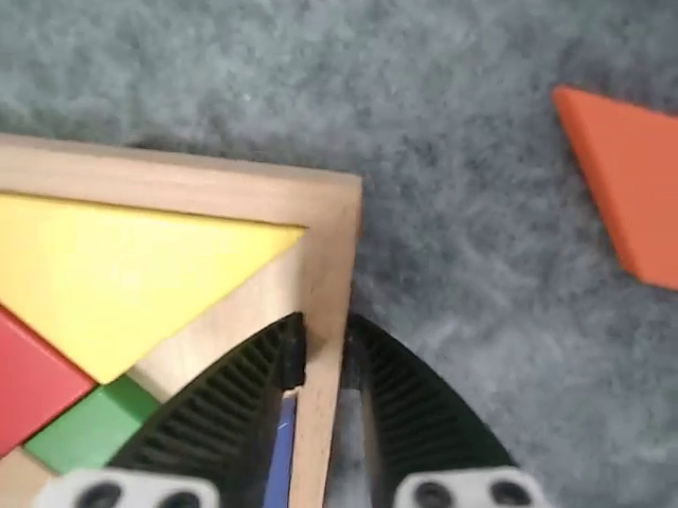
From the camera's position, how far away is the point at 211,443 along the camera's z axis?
0.275 feet

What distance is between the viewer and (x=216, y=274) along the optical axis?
11.3 centimetres

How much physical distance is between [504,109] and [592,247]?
0.041m

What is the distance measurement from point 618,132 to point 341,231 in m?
0.062

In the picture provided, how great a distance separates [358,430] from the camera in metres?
0.145

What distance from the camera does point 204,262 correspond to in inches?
4.41

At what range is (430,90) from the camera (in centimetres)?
10.6

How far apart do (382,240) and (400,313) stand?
0.072 ft

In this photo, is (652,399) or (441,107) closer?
(441,107)

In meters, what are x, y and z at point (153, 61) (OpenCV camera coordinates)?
(-0.040, -0.041, 0.107)

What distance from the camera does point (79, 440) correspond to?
135mm

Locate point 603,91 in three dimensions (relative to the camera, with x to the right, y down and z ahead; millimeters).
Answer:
(58, -34, 105)

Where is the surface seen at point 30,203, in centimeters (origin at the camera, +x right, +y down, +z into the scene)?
(-6.7, -1.0, 10.6)

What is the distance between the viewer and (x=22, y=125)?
4.47 inches

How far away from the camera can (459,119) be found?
4.26 inches

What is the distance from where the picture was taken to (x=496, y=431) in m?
0.144

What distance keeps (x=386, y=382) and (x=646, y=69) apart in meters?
0.087

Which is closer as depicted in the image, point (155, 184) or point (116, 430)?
point (155, 184)

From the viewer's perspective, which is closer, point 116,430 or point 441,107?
point 441,107

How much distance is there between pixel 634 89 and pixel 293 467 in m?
0.127
